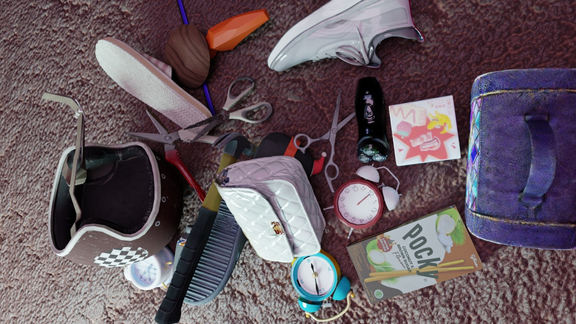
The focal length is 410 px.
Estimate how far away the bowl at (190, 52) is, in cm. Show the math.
Opposite edges: (188, 24), (188, 87)
Physical size across the view ≈ 11.9 cm
Apparent size = 87 - 24 = 63 px
Distance = focal length · physical size / apparent size = 410 · 11.9 / 63 = 77.4 cm
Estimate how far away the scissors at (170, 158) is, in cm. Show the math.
Opposite edges: (127, 132), (203, 201)
Physical size across the view ≈ 18.5 cm
Apparent size = √((203 - 127)² + (201 - 132)²) = 103 px
Distance = focal length · physical size / apparent size = 410 · 18.5 / 103 = 73.6 cm
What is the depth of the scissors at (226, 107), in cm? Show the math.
Opposite edges: (182, 130), (254, 80)
Physical size across the view ≈ 15.8 cm
Apparent size = √((254 - 182)² + (130 - 80)²) = 88 px
Distance = focal length · physical size / apparent size = 410 · 15.8 / 88 = 73.6 cm
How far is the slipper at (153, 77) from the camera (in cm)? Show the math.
Opposite edges: (95, 44), (207, 118)
Physical size across the view ≈ 25.6 cm
Apparent size = √((207 - 95)² + (118 - 44)²) = 134 px
Distance = focal length · physical size / apparent size = 410 · 25.6 / 134 = 78.3 cm
